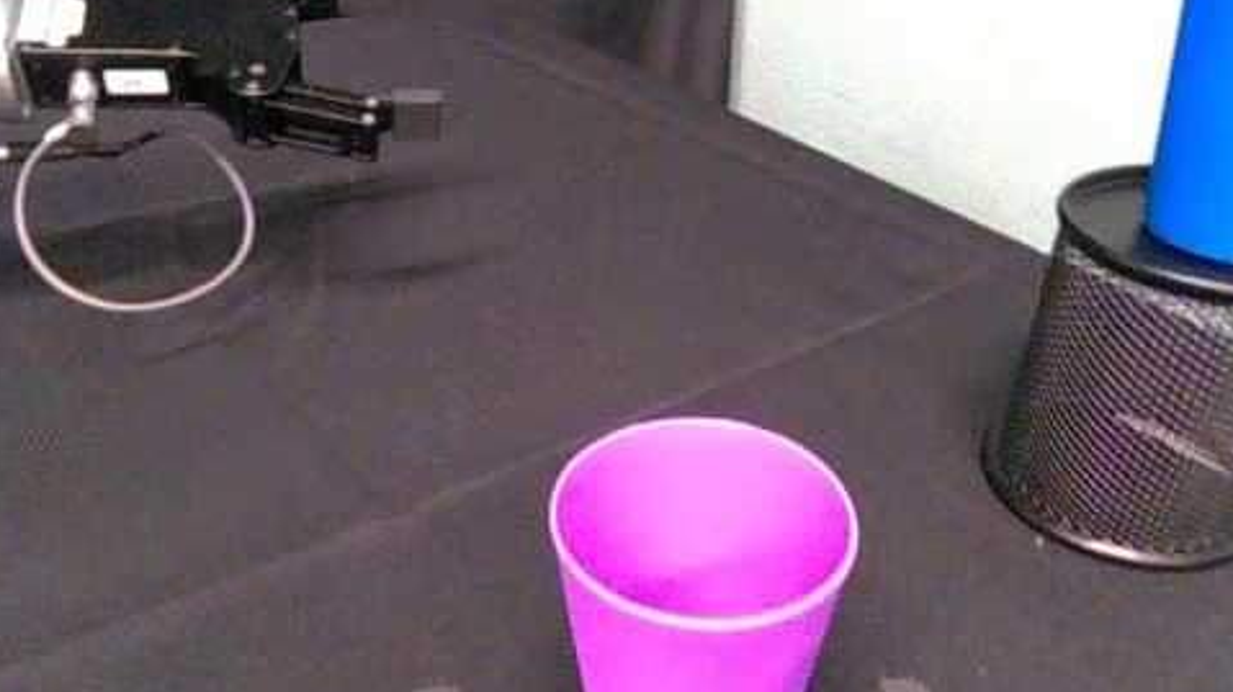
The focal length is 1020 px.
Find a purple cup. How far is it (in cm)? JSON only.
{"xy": [704, 531], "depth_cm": 24.9}
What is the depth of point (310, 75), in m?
0.71
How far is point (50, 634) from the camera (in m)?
0.29
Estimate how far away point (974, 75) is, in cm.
82.0
